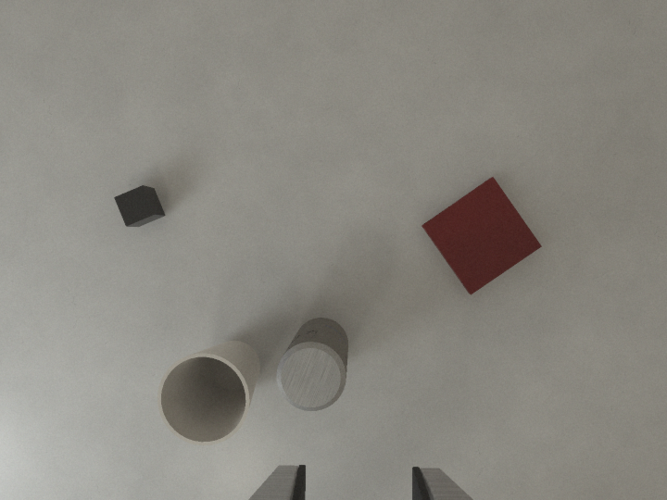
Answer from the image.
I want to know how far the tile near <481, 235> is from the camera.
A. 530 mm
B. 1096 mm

A

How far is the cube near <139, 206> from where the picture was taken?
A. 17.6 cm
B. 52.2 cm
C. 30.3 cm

B

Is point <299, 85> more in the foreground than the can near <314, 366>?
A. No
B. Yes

A

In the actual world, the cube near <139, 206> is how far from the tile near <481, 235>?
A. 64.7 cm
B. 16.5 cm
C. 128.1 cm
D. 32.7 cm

D

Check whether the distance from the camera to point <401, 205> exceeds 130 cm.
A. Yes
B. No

B

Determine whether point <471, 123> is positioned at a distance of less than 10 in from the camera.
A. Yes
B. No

B

